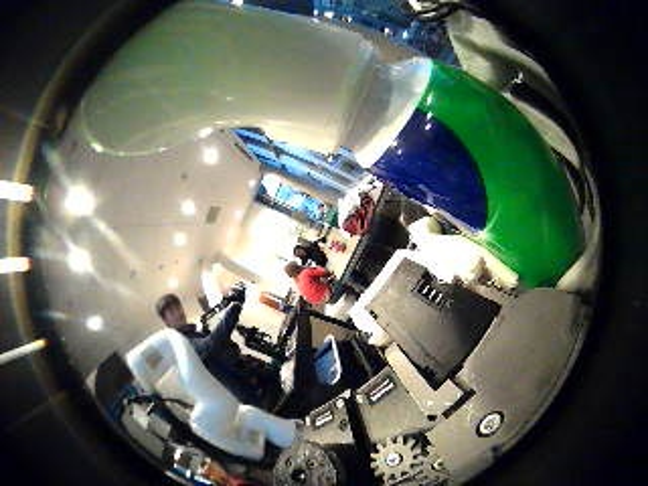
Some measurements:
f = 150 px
**Question:** What's the as-the-crow-flies distance from the point at [207, 201] to the point at [191, 219] in m?
**Answer:** Approximately 0.68 metres.

**Question:** Which is the more distant of the point at [191, 219] and the point at [213, 134]?
**Answer:** The point at [191, 219].

**Question:** Estimate the distance from the camera to the point at [187, 262]. In m, please.
**Answer:** Approximately 3.54 metres.

**Question:** Work out which of the point at [339, 379] and the point at [213, 191] is closer to the camera.
**Answer:** The point at [339, 379].

**Question:** Is the distance from the camera to the point at [282, 244] smaller than the distance from the camera to the point at [207, 201]? Answer yes or no.
**Answer:** No.

**Question:** Please compute the straight-line distance between the point at [339, 379] and the point at [213, 134]. In m, please.
**Answer:** Approximately 4.67 metres.

